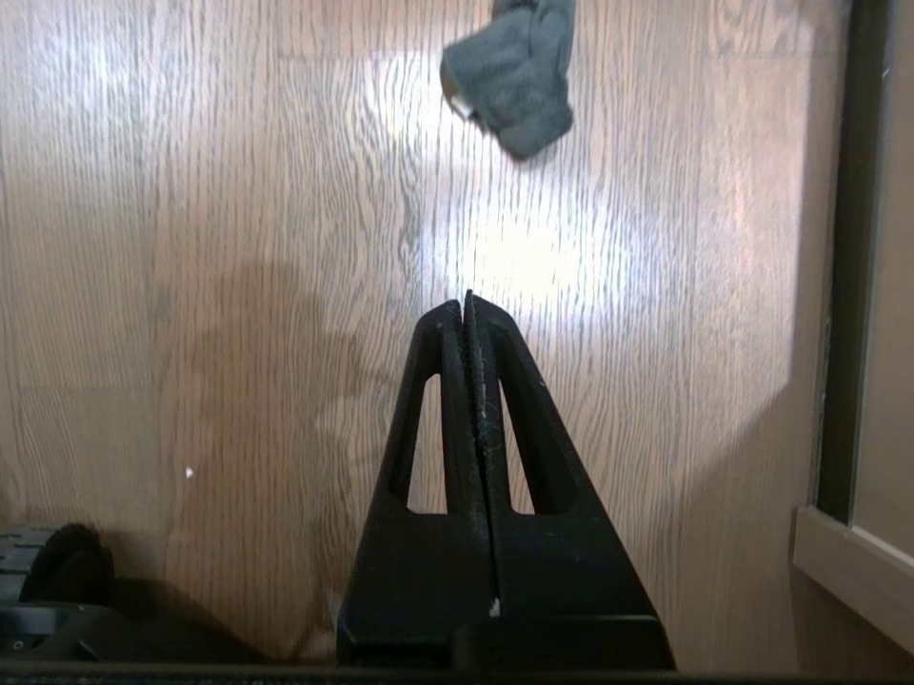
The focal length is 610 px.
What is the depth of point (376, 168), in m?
0.560
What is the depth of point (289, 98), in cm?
55.4
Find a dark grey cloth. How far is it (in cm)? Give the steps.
Pixel: (507, 63)
Endpoints: (442, 77), (565, 79)
Size in the image = sqrt((565 - 442)^2 + (79 - 77)^2) = 123 px
Physical size: about 10.5 cm
Distance from the camera = focal length * physical size / size in the image = 610 * 10.5 / 123 = 52.1 cm
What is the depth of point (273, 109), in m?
0.554
